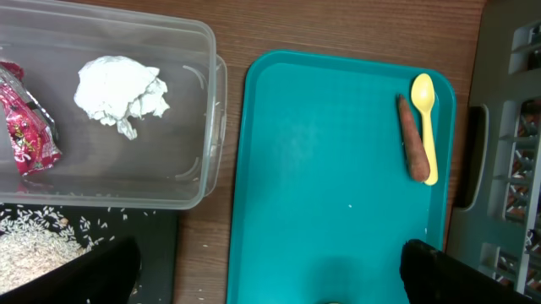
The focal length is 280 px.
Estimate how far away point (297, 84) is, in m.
0.378
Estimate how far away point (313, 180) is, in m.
0.383
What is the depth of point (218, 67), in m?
0.364
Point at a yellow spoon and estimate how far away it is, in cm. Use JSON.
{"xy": [423, 98], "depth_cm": 38.9}
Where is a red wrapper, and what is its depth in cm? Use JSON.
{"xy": [36, 152], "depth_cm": 31.0}
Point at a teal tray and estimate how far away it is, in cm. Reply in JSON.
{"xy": [331, 208], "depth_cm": 38.7}
